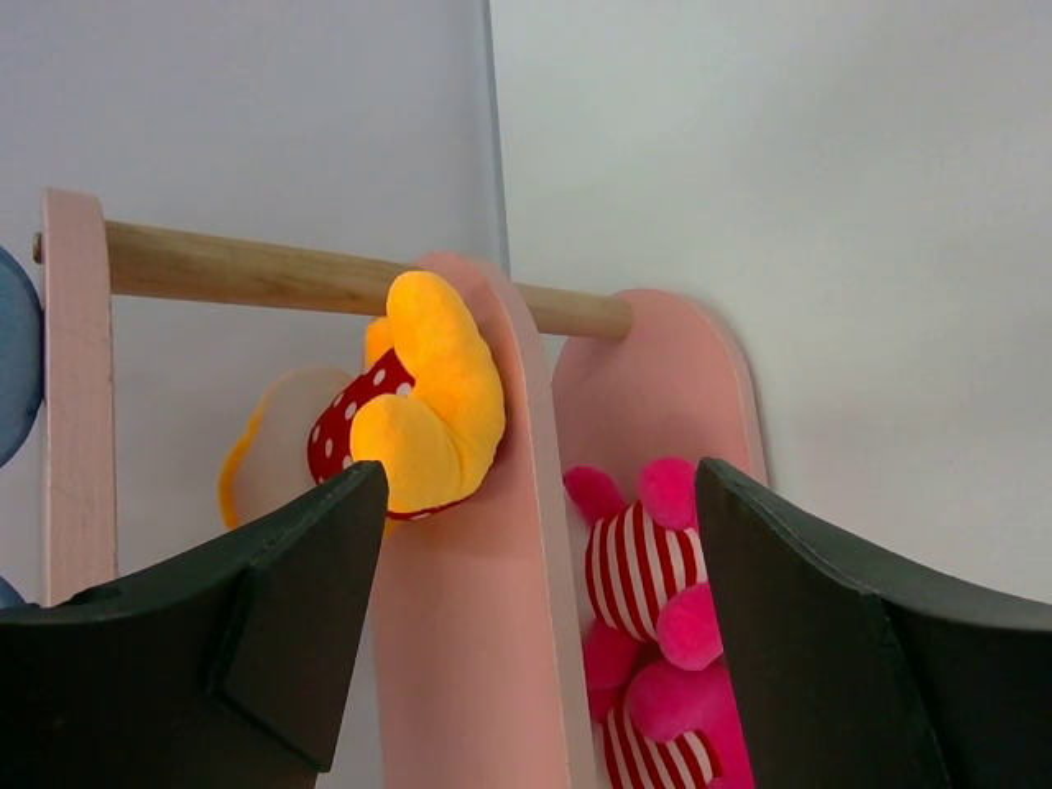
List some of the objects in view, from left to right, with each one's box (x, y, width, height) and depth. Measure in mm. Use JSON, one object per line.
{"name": "blue round object", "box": [0, 247, 43, 220], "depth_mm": 203}
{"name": "pink wooden rack", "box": [39, 189, 727, 600], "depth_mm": 306}
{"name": "yellow plush toy", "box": [219, 271, 287, 257], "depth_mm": 253}
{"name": "pink striped plush toy", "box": [564, 457, 190, 332], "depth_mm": 348}

